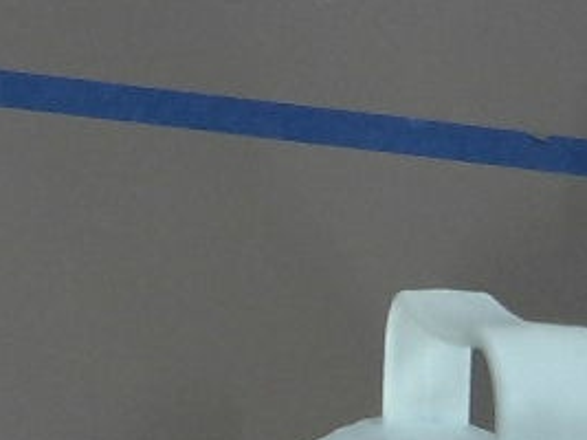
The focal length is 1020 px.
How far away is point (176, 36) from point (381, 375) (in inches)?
4.25

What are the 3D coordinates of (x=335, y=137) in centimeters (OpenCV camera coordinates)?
(1.1, -2.2, 27.7)

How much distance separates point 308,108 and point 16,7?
0.272ft

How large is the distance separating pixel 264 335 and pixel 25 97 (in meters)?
0.092

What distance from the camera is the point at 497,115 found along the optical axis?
0.915ft

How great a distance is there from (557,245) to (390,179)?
0.159 ft

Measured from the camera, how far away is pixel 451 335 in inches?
7.77

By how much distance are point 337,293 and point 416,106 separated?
0.055 metres

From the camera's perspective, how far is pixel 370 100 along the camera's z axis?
0.909ft

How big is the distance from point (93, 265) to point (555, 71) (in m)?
0.134

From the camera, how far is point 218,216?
0.278 m

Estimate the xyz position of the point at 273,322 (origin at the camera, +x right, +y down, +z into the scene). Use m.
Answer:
(-0.006, 0.028, 0.281)

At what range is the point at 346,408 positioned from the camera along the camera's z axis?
11.21 inches

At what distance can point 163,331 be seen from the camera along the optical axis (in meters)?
0.280

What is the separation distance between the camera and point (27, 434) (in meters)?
0.282

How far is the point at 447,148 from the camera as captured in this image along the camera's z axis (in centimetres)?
27.9

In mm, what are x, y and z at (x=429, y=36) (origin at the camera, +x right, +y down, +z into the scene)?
(36, -49, 276)

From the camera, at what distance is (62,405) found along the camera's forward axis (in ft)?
0.922
